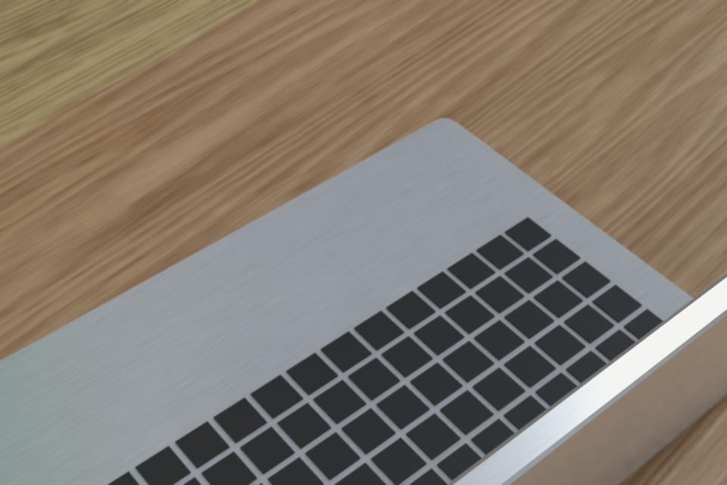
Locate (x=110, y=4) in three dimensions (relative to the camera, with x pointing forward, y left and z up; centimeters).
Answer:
(176.8, 39.8, 37.6)

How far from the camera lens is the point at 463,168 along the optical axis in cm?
57.7

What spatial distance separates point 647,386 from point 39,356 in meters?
0.302

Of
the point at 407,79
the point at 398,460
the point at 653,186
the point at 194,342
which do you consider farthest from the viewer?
the point at 407,79

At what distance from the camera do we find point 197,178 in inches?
23.08

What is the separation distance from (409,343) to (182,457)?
111 mm

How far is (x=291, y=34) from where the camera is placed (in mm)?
674

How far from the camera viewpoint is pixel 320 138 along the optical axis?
2.000ft

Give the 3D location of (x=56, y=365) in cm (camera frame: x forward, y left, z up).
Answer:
(48.6, 13.3, -5.3)

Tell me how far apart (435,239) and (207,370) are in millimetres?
130

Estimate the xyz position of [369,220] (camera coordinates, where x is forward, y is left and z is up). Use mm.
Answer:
(550, -3, 11)

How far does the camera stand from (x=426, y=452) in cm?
45.8

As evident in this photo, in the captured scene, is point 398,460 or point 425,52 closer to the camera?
point 398,460

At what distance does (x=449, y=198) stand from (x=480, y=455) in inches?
5.91

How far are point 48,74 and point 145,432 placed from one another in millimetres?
1279

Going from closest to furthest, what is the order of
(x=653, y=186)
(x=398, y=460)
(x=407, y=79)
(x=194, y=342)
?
(x=398, y=460) → (x=194, y=342) → (x=653, y=186) → (x=407, y=79)

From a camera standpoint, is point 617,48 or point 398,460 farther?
point 617,48

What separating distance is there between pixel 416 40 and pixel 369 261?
0.193 m

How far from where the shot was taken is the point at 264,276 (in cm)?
52.3

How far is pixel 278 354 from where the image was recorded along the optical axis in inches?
19.38

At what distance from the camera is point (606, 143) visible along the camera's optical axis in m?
0.610

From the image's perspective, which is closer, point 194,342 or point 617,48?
point 194,342

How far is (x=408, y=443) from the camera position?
0.461 metres
